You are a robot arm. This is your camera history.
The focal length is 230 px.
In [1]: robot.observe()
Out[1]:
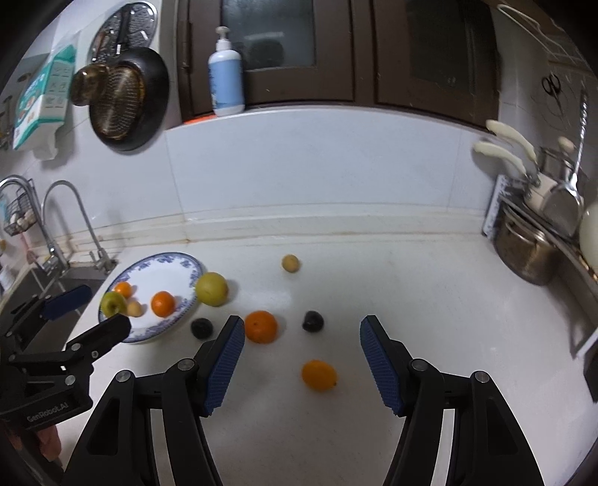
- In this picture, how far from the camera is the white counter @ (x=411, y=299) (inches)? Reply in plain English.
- About 12.3 in.
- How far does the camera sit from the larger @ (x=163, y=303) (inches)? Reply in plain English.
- About 11.0 in.
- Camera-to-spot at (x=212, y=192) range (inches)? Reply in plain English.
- 16.5 in.
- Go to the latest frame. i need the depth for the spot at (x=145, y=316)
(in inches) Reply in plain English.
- 11.5 in, roughly.
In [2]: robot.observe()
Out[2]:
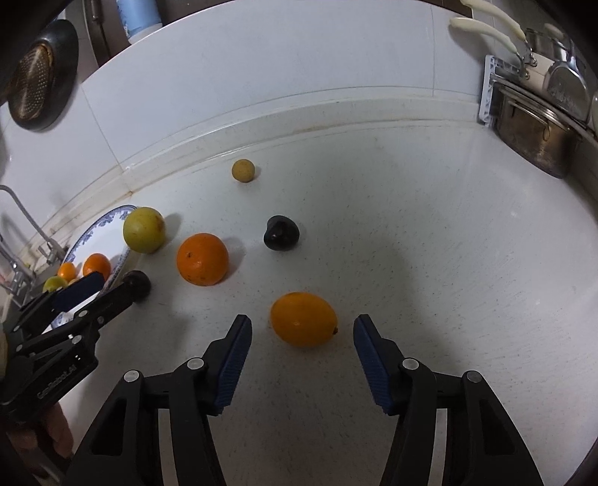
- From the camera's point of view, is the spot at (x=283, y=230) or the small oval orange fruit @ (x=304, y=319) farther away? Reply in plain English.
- The spot at (x=283, y=230) is deeper.
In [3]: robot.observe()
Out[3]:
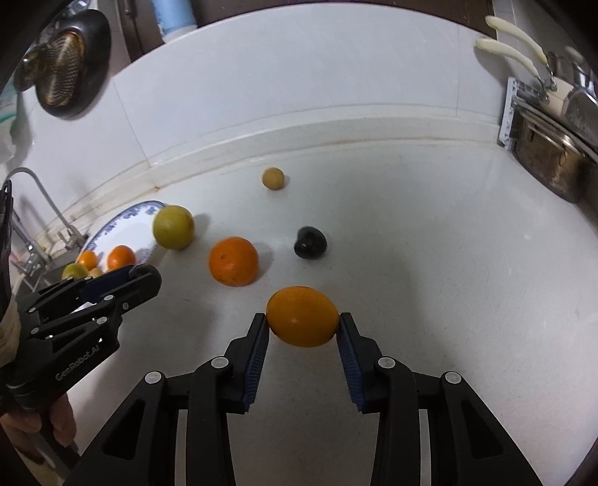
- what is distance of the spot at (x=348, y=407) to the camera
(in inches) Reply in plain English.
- Looks like 4.6 in.
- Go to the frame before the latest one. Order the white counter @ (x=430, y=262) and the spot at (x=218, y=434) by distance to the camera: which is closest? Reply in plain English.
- The spot at (x=218, y=434) is nearer.
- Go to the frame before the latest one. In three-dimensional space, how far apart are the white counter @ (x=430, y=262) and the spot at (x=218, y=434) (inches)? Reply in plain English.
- Roughly 7.4 in.
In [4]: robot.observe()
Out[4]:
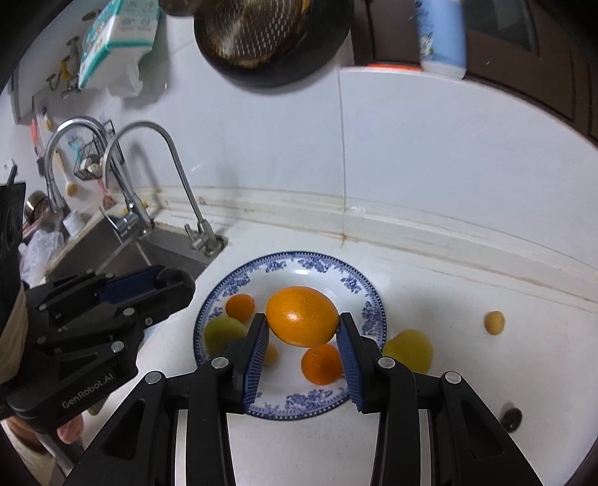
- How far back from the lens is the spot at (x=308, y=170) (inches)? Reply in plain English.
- It's roughly 12.5 in from the lens.
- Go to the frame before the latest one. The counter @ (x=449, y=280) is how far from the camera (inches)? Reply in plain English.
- The camera is 6.3 in from the counter @ (x=449, y=280).
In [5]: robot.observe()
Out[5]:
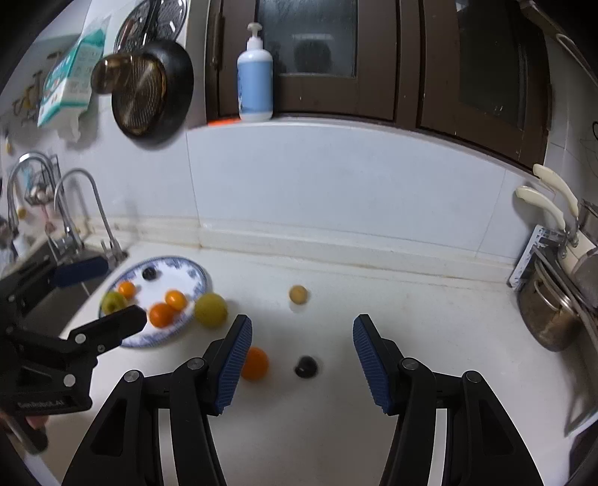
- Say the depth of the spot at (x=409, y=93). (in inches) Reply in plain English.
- Maybe 11.6 in.
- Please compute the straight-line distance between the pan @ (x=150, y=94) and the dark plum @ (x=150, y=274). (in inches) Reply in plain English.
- roughly 12.9 in
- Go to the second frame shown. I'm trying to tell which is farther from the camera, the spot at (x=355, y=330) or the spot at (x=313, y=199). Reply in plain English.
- The spot at (x=313, y=199) is further.
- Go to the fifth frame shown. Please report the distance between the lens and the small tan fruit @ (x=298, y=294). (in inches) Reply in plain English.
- 13.3 in, roughly.
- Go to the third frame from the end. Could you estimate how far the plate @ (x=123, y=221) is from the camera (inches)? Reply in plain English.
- The camera is 11.7 in from the plate @ (x=123, y=221).
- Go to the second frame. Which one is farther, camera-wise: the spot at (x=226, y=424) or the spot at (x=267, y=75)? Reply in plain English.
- My answer is the spot at (x=267, y=75).
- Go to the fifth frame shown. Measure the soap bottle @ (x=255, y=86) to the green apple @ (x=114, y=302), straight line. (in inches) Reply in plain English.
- Around 16.0 in.
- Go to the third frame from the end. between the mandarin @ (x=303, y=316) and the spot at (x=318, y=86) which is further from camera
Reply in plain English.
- The spot at (x=318, y=86) sits farther back.
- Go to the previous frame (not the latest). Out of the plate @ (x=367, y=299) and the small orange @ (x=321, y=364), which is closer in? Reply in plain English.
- It looks like the small orange is nearer.
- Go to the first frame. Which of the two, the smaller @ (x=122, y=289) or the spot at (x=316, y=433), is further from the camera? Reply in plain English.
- The more distant is the smaller @ (x=122, y=289).
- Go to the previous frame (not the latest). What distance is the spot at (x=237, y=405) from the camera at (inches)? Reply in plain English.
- 2.5 in from the camera.
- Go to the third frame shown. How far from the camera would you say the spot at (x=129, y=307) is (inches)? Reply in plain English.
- Depth: 4.7 in.
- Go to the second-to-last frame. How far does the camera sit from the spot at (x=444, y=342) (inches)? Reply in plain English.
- It's roughly 8.2 in from the lens.
